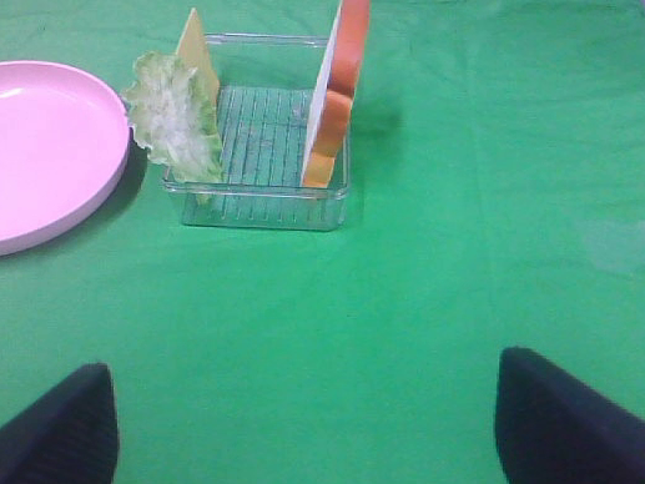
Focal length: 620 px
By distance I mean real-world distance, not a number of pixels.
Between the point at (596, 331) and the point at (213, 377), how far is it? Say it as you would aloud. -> twenty-five centimetres
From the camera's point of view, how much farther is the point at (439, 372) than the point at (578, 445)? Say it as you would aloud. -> thirty centimetres
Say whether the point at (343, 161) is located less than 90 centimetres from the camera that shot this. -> yes
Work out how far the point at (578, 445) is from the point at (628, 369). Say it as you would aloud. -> thirty-five centimetres
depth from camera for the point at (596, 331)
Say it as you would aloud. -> forty-two centimetres
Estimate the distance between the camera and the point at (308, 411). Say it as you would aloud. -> thirty-seven centimetres
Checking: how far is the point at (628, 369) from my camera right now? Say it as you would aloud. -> forty centimetres
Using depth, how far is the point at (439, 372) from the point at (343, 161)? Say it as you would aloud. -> seventeen centimetres
